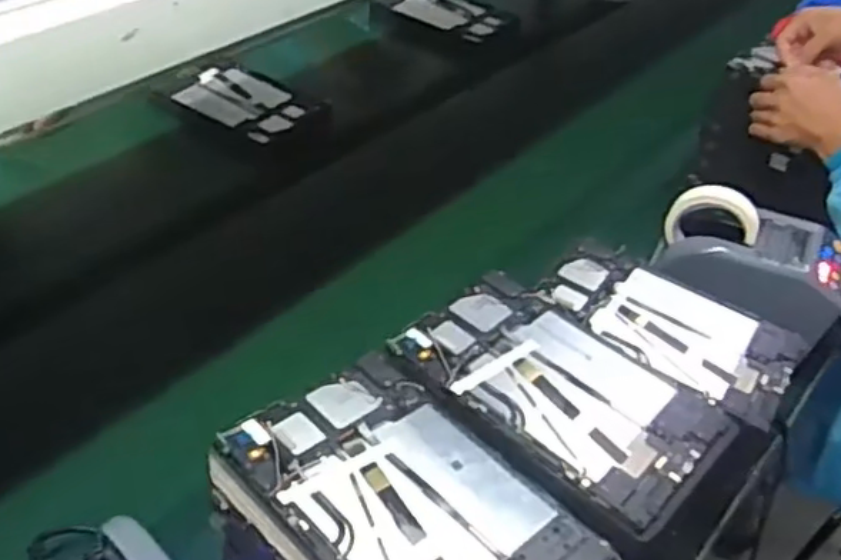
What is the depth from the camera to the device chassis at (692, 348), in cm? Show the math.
Edges: (567, 260), (791, 385)
Actual span across the line of sight ≈ 24.2 cm
Span in the image = sqrt((791 - 567)^2 + (385 - 260)^2) = 257 px
Focal length ≈ 820 px
Depth = focal length * actual span / span in the image = 820 * 24.2 / 257 = 77.2 cm
